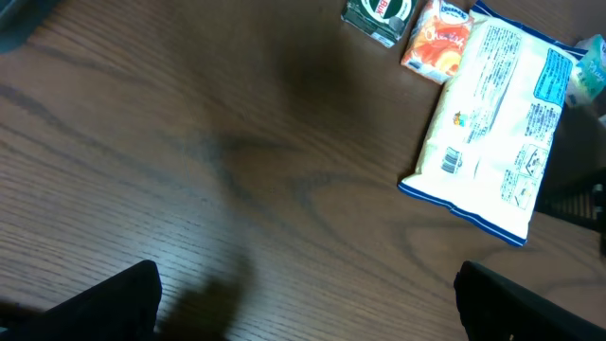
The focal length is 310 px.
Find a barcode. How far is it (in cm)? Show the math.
Position in the image: (451, 162)
Edges: (448, 172), (455, 150)
Span in the image = √((455 - 448)² + (172 - 150)²) = 23 px
Real span ≈ 2.2 cm
Distance = focal length · real span / span in the image = 310 · 2.2 / 23 = 29.7 cm
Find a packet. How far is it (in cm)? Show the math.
Position in the image: (440, 32)
Edges: (414, 29), (462, 52)
Span in the image = √((462 - 414)² + (52 - 29)²) = 53 px
Real span ≈ 5.3 cm
Distance = focal length · real span / span in the image = 310 · 5.3 / 53 = 31.0 cm
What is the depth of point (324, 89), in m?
0.300
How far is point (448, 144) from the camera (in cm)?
29.7
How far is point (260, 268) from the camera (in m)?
0.274
